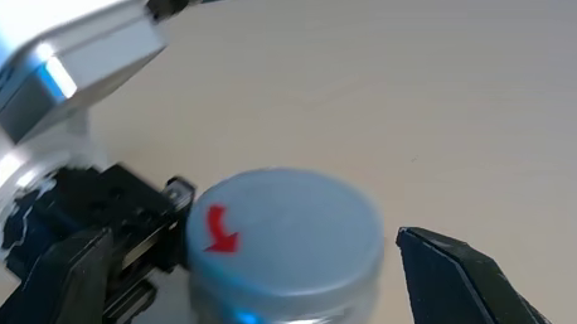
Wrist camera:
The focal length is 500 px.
How far away from the viewer does the round grey cap at (x=286, y=241) sit?
=> 12.4 cm
Do you know how wide the round grey cap at (x=286, y=241) is?
=> 4.8 cm
